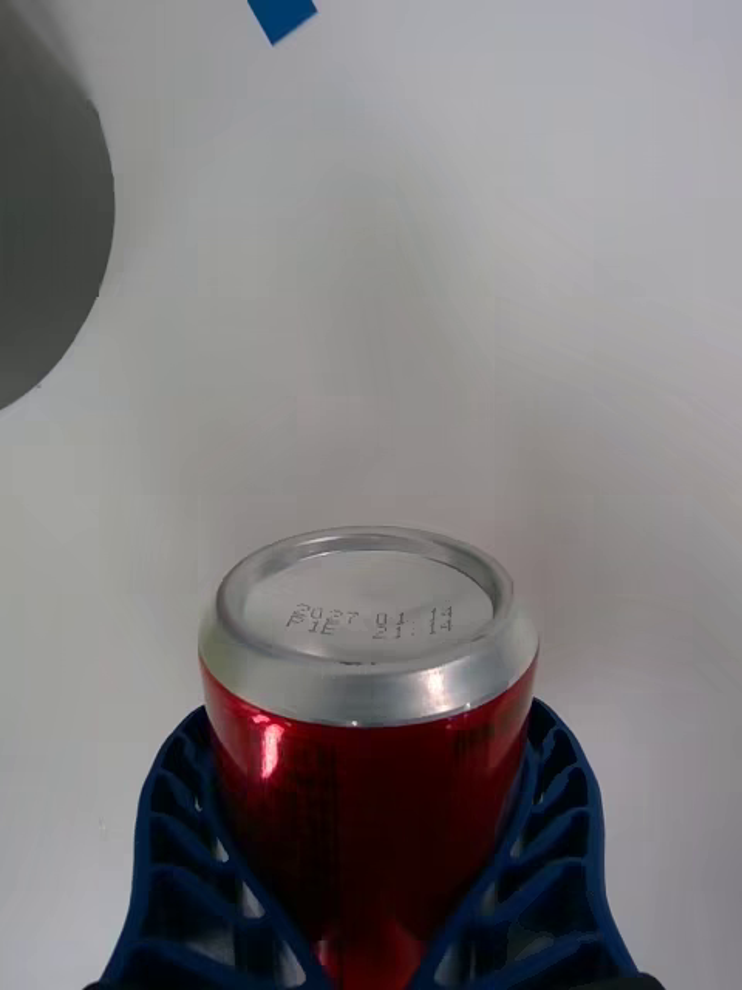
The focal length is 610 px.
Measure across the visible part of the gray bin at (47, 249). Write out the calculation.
True size ≈ 12.5 cm
Opposite edges: (57, 37), (57, 364)
Apparent size = 364 - 37 = 327 px
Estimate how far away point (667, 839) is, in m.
0.175
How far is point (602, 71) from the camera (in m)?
0.182
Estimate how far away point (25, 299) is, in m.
0.194
